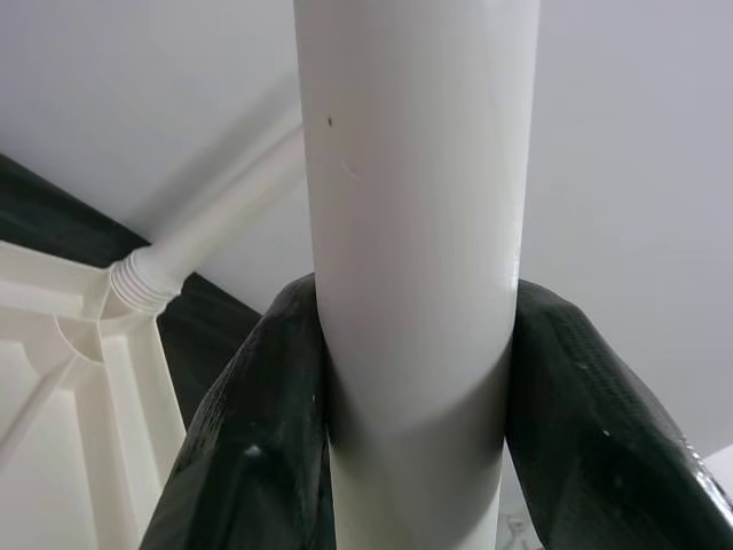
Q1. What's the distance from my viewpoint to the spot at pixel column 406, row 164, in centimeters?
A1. 6.0 cm.

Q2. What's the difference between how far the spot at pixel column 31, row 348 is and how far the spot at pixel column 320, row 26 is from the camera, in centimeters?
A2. 26.7 cm.

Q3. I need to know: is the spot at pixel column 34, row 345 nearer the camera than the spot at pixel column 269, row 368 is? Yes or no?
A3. No.

